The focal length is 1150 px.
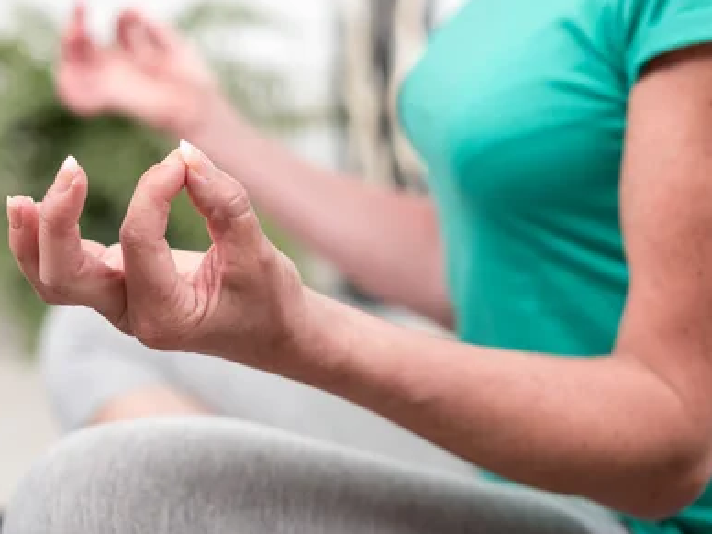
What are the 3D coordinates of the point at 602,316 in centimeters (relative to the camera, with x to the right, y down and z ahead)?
(14, 3, 66)

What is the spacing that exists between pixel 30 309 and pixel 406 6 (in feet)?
2.42

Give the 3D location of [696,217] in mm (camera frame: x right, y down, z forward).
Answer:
(153, -22, 523)

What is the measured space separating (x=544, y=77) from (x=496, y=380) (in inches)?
6.9

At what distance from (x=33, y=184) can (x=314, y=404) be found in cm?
99

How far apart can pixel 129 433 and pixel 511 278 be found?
9.9 inches

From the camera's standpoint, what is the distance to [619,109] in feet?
1.94

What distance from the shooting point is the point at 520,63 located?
627mm

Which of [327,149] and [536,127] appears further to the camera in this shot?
[327,149]

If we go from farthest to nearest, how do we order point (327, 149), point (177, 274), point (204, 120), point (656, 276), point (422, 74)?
1. point (327, 149)
2. point (204, 120)
3. point (422, 74)
4. point (656, 276)
5. point (177, 274)

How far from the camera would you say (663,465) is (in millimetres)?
542

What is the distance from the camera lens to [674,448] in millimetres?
539

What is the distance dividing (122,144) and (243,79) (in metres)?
0.25

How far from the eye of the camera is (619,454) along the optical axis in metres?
0.54

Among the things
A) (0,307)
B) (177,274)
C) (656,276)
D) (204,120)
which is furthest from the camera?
(0,307)

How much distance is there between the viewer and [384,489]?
1.94ft

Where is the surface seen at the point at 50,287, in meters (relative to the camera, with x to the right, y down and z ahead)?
(-0.12, 0.01, 0.44)

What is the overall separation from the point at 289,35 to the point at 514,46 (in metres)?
1.45

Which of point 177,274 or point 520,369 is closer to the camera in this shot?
point 177,274

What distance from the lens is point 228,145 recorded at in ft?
3.02

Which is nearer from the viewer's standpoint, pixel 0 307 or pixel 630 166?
pixel 630 166

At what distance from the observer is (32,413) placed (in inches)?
65.0

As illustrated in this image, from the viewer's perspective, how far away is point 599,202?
2.06 ft
